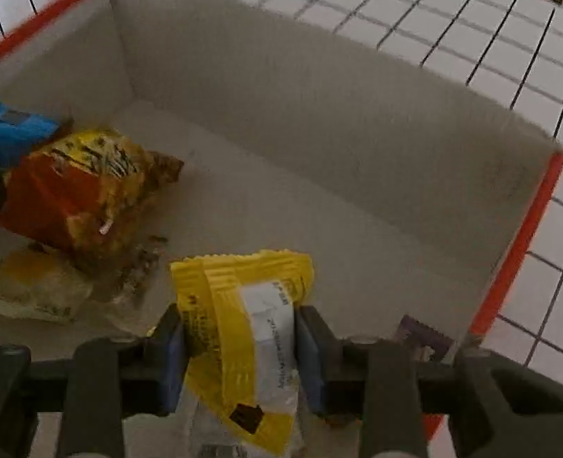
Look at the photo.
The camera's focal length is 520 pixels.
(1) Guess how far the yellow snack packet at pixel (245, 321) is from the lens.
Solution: 12.5 cm, roughly.
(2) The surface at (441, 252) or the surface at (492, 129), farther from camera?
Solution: Probably the surface at (441, 252).
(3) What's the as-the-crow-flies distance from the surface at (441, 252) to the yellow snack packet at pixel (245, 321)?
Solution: Approximately 18.2 cm.
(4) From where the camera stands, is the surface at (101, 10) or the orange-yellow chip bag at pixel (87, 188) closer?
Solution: The orange-yellow chip bag at pixel (87, 188) is closest.
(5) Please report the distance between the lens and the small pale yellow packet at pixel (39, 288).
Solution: About 24.5 cm from the camera.
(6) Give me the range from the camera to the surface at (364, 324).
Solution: 26.0 cm, roughly.
